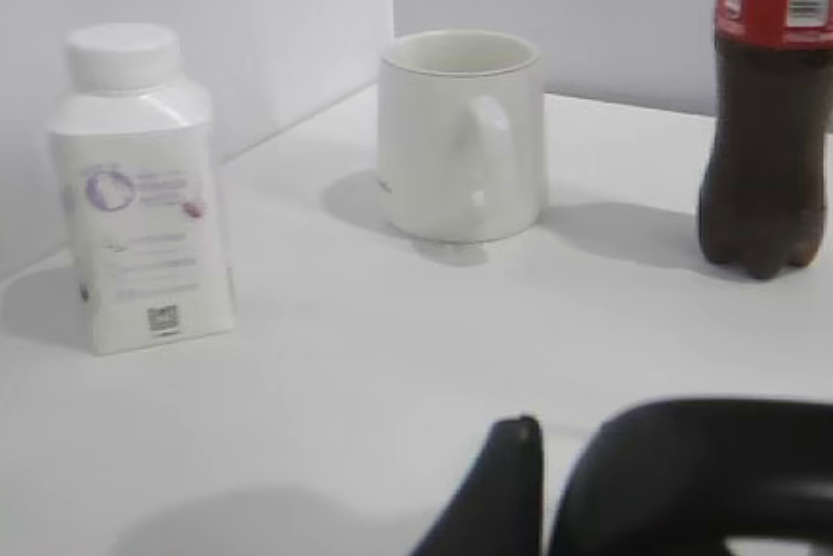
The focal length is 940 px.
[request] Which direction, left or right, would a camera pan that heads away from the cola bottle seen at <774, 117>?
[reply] left
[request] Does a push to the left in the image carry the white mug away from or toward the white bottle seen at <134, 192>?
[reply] toward
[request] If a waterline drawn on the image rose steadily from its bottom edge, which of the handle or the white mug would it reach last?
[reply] the white mug
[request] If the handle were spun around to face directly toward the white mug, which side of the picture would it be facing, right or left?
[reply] left
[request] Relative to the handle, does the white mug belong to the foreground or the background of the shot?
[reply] the background
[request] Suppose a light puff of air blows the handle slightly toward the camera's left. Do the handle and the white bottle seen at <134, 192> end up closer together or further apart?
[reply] closer together
